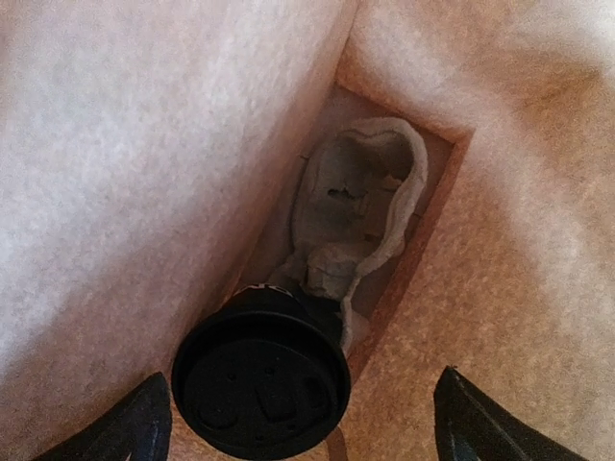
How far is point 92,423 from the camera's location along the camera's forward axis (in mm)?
63

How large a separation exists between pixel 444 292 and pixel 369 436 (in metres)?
0.104

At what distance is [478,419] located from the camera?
66 mm

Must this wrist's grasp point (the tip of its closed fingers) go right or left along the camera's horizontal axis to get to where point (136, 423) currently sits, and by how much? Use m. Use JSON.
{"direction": "left", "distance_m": 0.044}

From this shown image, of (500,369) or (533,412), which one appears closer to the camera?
(533,412)

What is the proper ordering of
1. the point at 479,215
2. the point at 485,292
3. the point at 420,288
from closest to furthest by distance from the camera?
the point at 485,292 → the point at 479,215 → the point at 420,288

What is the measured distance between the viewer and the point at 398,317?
0.718 feet

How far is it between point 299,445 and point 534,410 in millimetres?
90

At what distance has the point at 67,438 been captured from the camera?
0.176ft

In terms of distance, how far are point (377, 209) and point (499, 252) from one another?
4.38 inches

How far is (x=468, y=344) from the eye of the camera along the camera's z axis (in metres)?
0.145

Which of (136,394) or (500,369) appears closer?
(136,394)

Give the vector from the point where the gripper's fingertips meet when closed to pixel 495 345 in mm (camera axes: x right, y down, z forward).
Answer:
(89, 2, 34)

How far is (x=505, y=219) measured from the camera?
0.152m

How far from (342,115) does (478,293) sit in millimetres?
163

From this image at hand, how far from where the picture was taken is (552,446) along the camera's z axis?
46mm

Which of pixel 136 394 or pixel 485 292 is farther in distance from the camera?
pixel 485 292

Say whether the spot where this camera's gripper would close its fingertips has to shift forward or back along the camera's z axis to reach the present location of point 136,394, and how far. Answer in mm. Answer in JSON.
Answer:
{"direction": "back", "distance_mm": 17}

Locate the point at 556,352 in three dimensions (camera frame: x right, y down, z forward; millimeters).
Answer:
(99, 48, 94)

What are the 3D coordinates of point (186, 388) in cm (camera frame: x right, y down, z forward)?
(-3.7, 5.3, 9.7)

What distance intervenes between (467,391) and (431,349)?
103 millimetres

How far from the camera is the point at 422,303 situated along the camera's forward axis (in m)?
0.200

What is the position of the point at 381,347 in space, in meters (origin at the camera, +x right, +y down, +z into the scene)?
(0.058, 0.085, 0.220)

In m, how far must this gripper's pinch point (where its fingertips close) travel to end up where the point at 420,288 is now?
0.140

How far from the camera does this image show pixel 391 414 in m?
0.174

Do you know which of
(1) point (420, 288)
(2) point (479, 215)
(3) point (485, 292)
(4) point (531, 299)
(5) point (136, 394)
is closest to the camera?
(5) point (136, 394)

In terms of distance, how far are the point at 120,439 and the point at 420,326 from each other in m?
0.177
